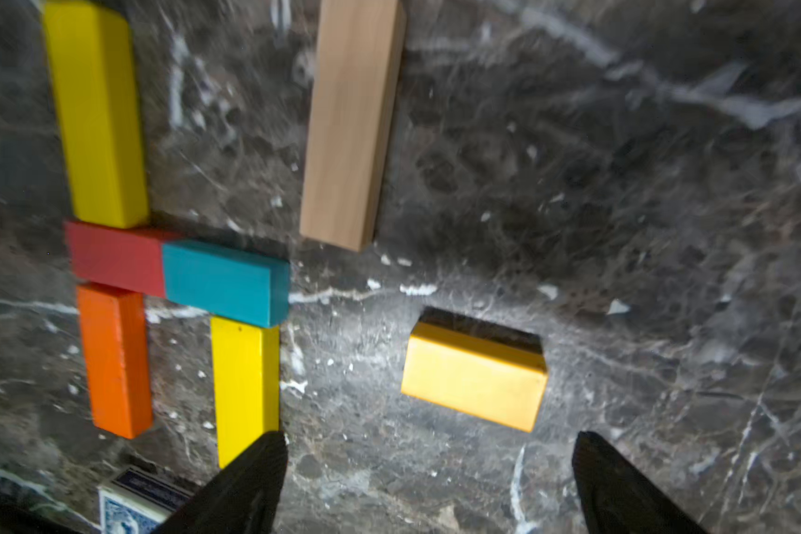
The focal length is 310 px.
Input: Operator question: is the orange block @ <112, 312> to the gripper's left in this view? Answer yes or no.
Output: Yes.
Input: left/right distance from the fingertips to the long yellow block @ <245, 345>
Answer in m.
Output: 0.093 m left.
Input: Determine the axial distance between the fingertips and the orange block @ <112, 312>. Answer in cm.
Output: About 7.8 cm.
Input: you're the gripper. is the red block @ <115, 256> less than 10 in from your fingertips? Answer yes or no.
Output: Yes.
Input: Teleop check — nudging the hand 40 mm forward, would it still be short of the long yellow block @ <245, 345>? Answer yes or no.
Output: Yes.
